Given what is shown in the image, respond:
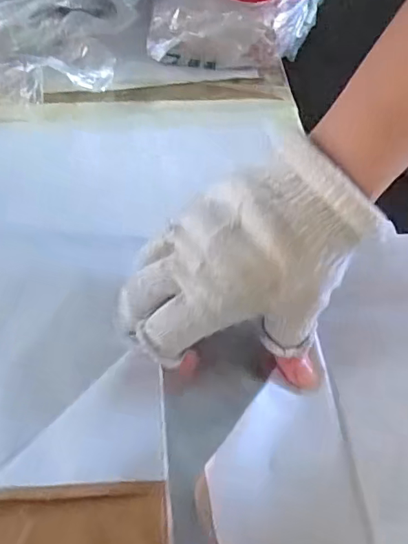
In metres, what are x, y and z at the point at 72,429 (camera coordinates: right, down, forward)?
(-0.072, 0.086, 0.287)

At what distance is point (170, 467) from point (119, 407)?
0.141ft

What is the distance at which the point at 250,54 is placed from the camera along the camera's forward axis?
1.475 feet

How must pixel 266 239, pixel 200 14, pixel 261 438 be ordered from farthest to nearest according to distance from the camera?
pixel 200 14
pixel 261 438
pixel 266 239

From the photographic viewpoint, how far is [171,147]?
1.383 feet

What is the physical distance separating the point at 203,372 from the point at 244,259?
90 mm

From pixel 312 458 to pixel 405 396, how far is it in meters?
0.072

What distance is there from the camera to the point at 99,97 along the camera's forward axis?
0.435 m

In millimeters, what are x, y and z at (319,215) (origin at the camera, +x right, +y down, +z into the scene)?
(57, -28, 252)

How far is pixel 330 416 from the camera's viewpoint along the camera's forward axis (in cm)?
29.9

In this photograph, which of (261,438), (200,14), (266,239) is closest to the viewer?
(266,239)

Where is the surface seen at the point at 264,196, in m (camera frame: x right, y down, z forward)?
(0.031, -0.039, 0.262)

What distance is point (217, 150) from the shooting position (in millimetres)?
422

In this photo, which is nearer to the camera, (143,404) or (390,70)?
(390,70)

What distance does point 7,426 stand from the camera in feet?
0.930

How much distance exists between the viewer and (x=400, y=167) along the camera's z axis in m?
0.264

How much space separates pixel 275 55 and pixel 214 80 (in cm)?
6.1

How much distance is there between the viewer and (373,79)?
0.271 metres

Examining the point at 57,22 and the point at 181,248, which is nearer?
the point at 181,248

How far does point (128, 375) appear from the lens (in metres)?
0.303

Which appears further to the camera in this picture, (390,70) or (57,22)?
(57,22)

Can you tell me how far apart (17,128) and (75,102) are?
0.175 feet

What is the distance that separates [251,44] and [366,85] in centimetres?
19.9
